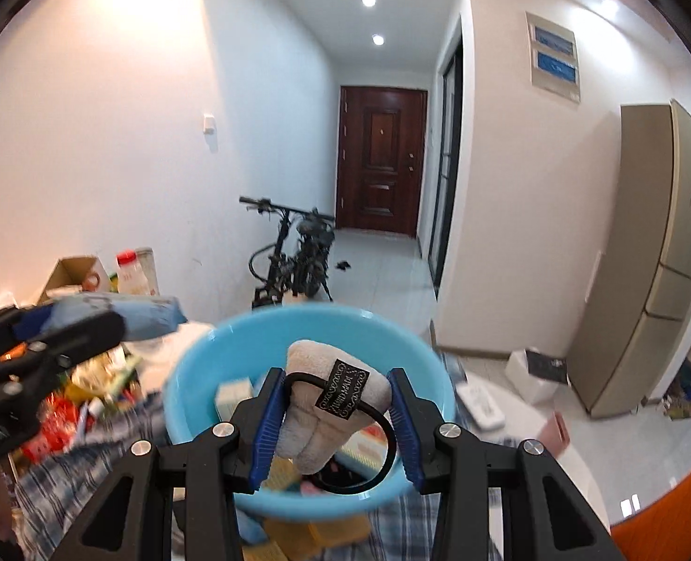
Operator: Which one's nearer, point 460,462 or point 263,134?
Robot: point 460,462
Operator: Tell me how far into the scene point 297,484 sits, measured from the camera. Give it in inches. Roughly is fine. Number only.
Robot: 10
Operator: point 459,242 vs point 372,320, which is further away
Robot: point 459,242
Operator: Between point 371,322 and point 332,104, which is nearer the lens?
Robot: point 371,322
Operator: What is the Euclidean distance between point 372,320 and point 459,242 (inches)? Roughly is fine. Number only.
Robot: 46
